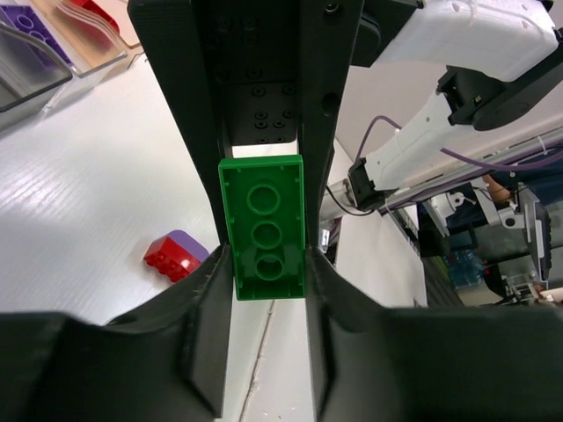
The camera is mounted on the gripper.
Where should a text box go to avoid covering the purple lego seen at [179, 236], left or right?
right
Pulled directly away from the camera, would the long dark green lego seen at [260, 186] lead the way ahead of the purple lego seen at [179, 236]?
no
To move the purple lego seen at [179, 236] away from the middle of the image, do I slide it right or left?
left
